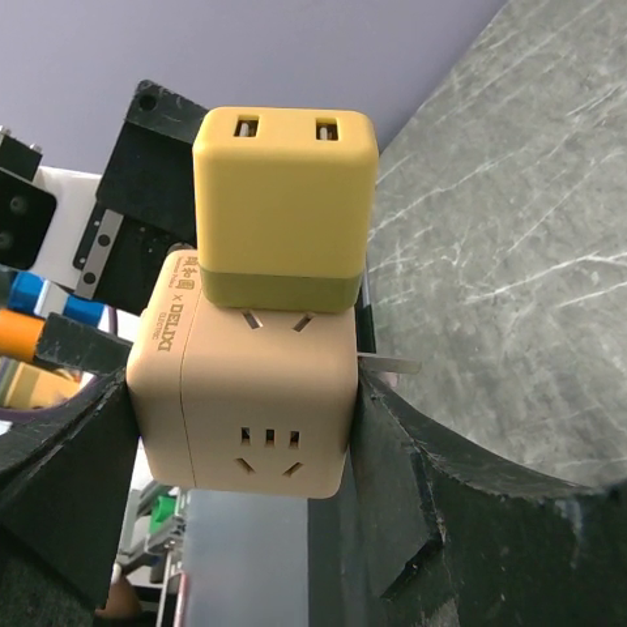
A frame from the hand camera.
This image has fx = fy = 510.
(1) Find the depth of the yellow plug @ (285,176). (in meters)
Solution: ~0.11 meters
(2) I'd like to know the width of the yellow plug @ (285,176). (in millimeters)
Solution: ~39 millimeters
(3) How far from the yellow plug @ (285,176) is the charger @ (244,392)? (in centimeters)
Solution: ~5 centimeters
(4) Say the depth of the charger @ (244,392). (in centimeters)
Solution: ~12 centimeters
